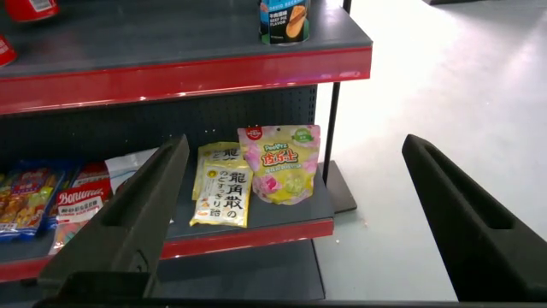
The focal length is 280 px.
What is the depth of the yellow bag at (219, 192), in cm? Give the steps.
Actual size: about 11.9 cm
Endpoints: (201, 191), (249, 196)
Apparent size = sqrt((249 - 201)^2 + (196 - 191)^2) = 48 px
Distance = focal length * actual size / apparent size = 280 * 11.9 / 48 = 69.4 cm
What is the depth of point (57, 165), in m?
0.76
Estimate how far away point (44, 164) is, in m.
0.76
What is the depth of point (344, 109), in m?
1.85
